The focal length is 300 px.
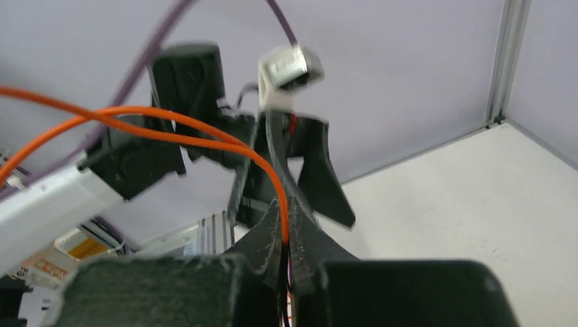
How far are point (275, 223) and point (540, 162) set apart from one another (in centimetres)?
71.7

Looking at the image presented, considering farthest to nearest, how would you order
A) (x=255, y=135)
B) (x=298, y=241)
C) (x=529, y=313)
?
(x=529, y=313), (x=255, y=135), (x=298, y=241)

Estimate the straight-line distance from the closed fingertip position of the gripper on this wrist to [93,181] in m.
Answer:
0.219

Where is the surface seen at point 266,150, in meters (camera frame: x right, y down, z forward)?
(-0.019, -0.013, 0.248)

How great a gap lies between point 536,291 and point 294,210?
20.99 inches

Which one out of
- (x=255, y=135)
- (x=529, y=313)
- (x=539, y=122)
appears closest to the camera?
(x=255, y=135)

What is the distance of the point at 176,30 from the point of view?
48.8 centimetres

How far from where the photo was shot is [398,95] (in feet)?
2.138

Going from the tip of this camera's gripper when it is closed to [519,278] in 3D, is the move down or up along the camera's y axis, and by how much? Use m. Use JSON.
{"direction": "down", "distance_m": 0.163}

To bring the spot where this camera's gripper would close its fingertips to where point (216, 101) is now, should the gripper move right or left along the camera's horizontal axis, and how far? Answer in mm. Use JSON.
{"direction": "left", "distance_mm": 72}

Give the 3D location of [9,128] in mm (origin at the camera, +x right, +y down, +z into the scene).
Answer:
(-513, -69, 534)

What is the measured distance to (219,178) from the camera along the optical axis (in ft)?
2.373

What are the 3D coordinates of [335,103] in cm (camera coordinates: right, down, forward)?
(9.9, -13.4, 63.4)

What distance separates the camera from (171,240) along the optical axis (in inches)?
30.59

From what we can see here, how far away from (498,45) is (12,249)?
85.2 centimetres

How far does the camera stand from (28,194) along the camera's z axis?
26.2 cm

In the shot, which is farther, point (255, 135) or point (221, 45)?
point (221, 45)

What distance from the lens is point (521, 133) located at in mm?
660

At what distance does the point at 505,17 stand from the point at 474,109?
21.2 centimetres

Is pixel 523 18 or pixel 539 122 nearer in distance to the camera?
pixel 523 18

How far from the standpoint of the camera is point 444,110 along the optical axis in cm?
70.7

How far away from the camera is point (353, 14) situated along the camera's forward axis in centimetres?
52.4

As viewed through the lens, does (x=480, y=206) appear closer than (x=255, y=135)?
No

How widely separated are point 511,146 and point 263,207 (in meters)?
0.651

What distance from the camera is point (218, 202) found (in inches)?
30.47

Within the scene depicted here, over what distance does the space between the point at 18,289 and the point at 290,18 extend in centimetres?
53.3

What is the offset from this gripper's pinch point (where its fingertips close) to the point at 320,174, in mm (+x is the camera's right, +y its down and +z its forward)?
(36, -9, 192)
